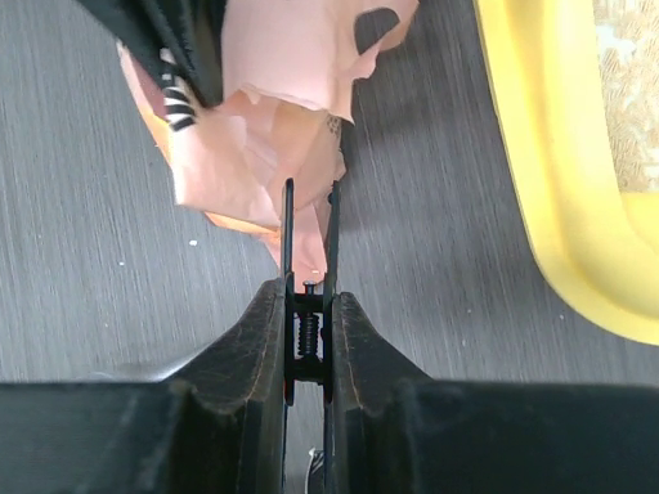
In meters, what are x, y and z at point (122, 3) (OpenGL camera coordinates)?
(-0.069, 0.081, -0.164)

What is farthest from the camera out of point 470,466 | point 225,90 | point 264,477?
point 225,90

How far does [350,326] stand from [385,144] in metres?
0.257

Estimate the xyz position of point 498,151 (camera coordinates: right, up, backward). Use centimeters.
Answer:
(11.3, 6.4, -33.6)

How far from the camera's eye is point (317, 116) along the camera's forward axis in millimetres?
278

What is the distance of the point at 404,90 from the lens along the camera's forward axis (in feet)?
1.142

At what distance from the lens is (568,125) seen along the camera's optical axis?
22.4 centimetres

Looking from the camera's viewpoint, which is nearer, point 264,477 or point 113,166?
point 264,477

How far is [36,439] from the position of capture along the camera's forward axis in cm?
3.2

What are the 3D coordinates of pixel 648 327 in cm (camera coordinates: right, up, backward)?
(14.9, -3.8, -23.7)

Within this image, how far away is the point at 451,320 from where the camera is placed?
341mm

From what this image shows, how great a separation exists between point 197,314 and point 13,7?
30.2 cm

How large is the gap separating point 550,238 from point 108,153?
0.323 meters

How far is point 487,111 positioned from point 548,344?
6.25 inches

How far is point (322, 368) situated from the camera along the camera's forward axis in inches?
5.45

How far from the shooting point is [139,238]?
1.262 ft

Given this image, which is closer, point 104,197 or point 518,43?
point 518,43

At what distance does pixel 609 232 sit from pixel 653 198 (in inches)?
1.47

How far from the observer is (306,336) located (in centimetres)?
14.1

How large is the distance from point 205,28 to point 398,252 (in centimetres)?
20.7

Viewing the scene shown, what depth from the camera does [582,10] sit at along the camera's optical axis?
206 mm

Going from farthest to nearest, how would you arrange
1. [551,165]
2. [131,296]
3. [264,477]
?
[131,296] > [551,165] > [264,477]

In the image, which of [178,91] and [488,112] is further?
[488,112]
